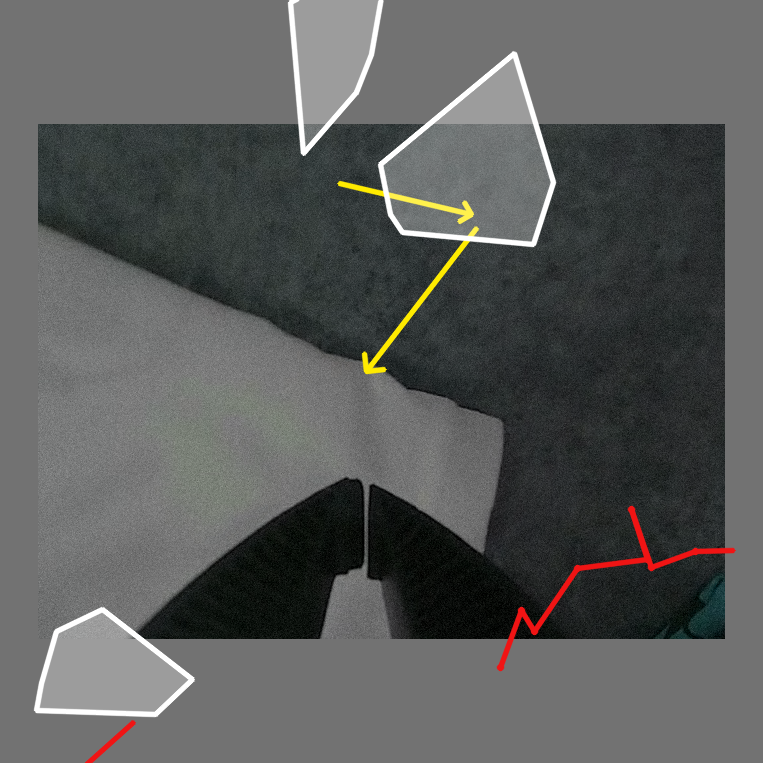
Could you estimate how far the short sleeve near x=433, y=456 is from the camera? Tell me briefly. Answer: Depth: 0.220 metres.
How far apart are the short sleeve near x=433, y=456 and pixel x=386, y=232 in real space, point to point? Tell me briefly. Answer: roughly 0.082 metres
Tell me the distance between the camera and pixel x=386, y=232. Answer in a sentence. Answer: I'd say 0.208 metres.
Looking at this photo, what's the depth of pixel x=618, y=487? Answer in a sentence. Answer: The camera is 0.229 metres from pixel x=618, y=487.
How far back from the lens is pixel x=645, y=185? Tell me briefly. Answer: Depth: 0.213 metres.
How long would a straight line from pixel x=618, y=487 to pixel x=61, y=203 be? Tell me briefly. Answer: About 0.221 metres, straight-line.
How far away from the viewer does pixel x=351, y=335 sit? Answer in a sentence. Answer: The depth is 0.212 metres.
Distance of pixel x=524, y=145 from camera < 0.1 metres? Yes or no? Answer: no
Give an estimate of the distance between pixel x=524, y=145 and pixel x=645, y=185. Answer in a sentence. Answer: That's roughly 0.047 metres.
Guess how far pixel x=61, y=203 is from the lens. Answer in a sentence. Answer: I'd say 0.198 metres.
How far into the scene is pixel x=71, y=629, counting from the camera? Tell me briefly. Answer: Depth: 0.217 metres.
